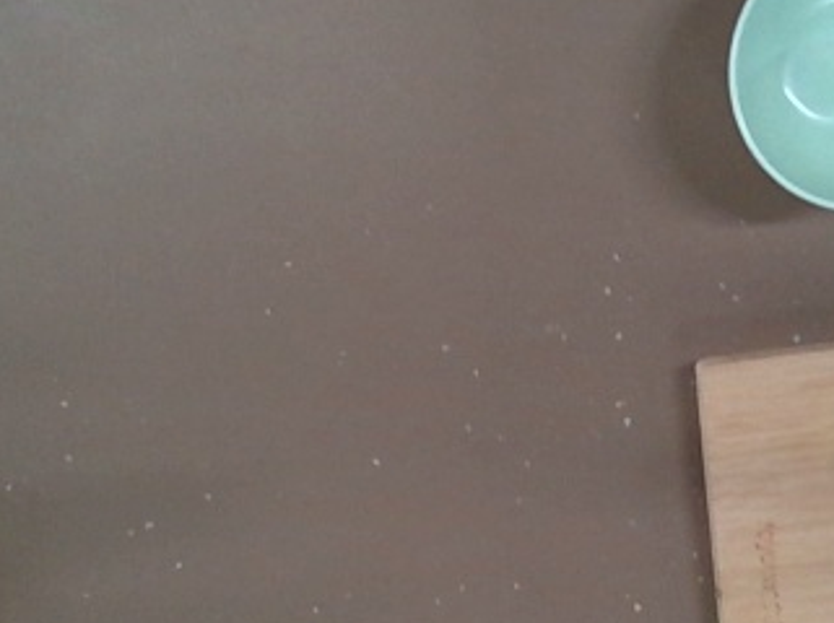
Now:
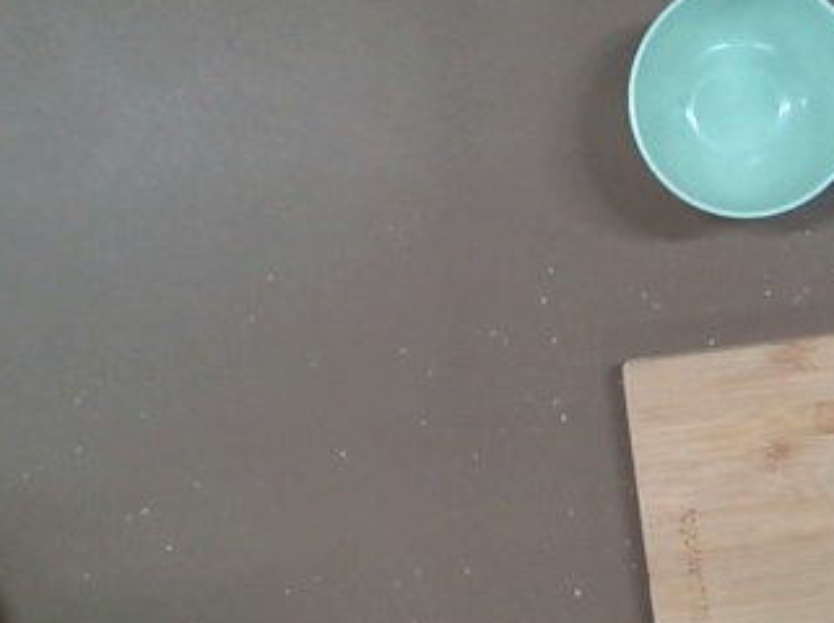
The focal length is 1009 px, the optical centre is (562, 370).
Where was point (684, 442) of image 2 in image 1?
[764, 451]
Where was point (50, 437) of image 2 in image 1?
[35, 444]
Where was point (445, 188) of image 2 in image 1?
[494, 160]
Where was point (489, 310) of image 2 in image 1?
[545, 301]
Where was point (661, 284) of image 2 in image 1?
[742, 273]
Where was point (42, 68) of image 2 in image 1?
[0, 9]
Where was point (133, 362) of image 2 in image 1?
[129, 359]
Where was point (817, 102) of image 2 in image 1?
out of view
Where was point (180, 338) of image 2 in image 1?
[183, 333]
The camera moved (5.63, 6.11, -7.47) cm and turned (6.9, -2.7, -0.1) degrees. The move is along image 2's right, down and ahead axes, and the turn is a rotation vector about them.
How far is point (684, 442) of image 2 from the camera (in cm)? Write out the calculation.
In image 1: (764, 451)
Lens distortion: small
Without the rotation = (764, 451) rotated by (-6.9, 2.7, 0.1) degrees = (818, 577)
Parallax in y = 577 − 442 = 135 px
Pixels from centre = 577 − 370 = 207 px
Depth = (focal length × move down − pixels from centre × move ahead) ÷ parallax = (1009 × 6.11 − 207 × (-7.47)) ÷ 135 = (6164.99 − (-1546.29)) ÷ 135 = 7711.28 ÷ 135 = 57.1 cm
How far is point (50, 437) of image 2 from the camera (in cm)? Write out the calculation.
In image 1: (35, 444)
Lens distortion: small
Without the rotation = (35, 444) rotated by (-6.9, 2.7, 0.1) degrees = (86, 564)
Parallax in y = 564 − 437 = 127 px
Pixels from centre = 564 − 370 = 194 px
Depth = (focal length × move down − pixels from centre × move ahead) ÷ parallax = (1009 × 6.11 − 194 × (-7.47)) ÷ 127 = (6164.99 − (-1449.18)) ÷ 127 = 7614.17 ÷ 127 = 60.0 cm
